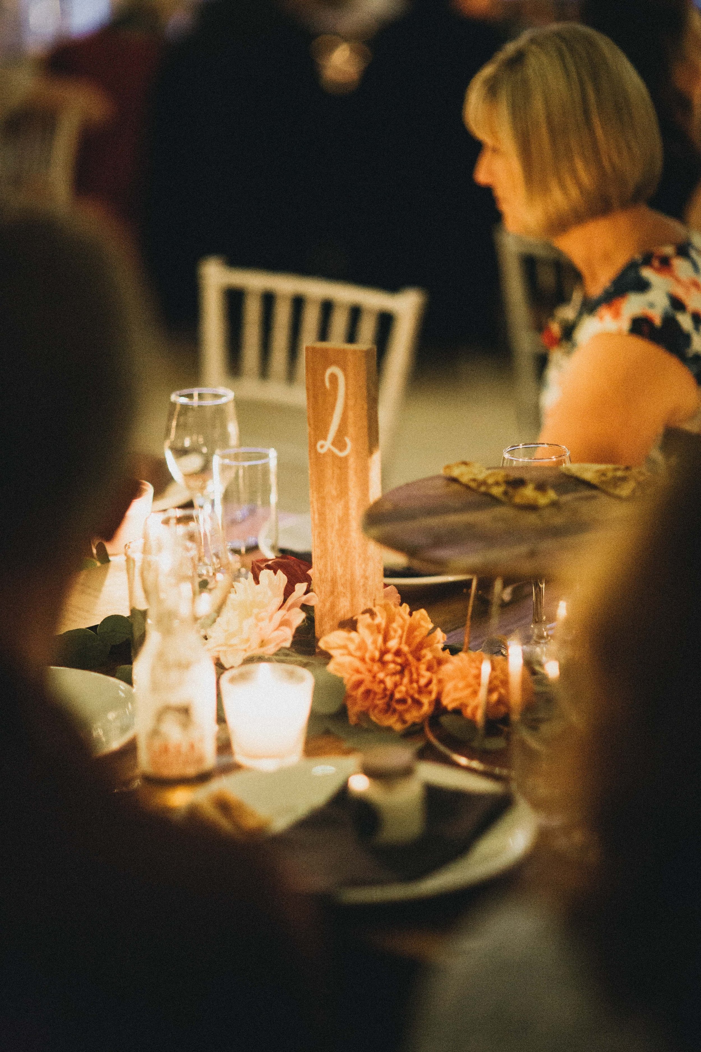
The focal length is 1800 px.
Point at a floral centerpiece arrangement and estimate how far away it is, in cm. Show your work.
Position in the image: (364, 650)
Edge pixels: (228, 603), (519, 707)
Size in pixels = √((519 − 228)² + (707 − 603)²) = 309 px
True size ≈ 25.7 cm
Depth = focal length × true size ÷ size in pixels = 1800 × 25.7 ÷ 309 = 149.7 cm
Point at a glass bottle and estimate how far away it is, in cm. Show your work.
Position in the image: (175, 680)
Edge pixels: (166, 551), (177, 778)
Size in pixels = √((177 − 166)² + (778 − 551)²) = 227 px
True size ≈ 17.0 cm
Depth = focal length × true size ÷ size in pixels = 1800 × 17.0 ÷ 227 = 134.8 cm
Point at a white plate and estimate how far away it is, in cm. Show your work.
Position in the image: (331, 777)
Edge pixels: (204, 786), (526, 852)
Size in pixels = √((526 − 204)² + (852 − 786)²) = 329 px
True size ≈ 23.7 cm
Depth = focal length × true size ÷ size in pixels = 1800 × 23.7 ÷ 329 = 129.7 cm
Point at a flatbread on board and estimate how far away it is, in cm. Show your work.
Position in the image: (501, 485)
Edge pixels: (444, 467), (556, 501)
Size in pixels = √((556 − 444)² + (501 − 467)²) = 117 px
True size ≈ 9.7 cm
Depth = focal length × true size ÷ size in pixels = 1800 × 9.7 ÷ 117 = 149.2 cm
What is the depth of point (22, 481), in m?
1.12
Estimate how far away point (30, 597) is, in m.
1.17
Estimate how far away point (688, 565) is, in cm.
116.1
